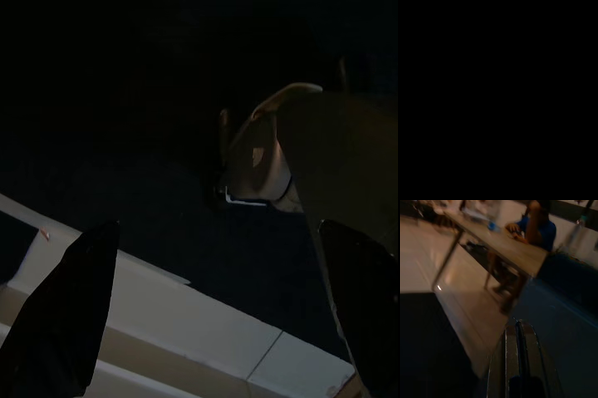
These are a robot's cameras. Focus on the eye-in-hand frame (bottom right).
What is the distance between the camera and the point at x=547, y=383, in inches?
The point at x=547, y=383 sits about 2.7 in away.
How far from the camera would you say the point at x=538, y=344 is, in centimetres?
Somewhere near 8.3 cm.
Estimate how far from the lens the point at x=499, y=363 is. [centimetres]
7.6 cm.
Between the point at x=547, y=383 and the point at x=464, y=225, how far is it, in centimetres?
It comes to 121.4 cm.
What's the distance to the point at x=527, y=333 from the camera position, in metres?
About 0.089 m from the camera.
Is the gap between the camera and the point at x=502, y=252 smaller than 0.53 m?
No
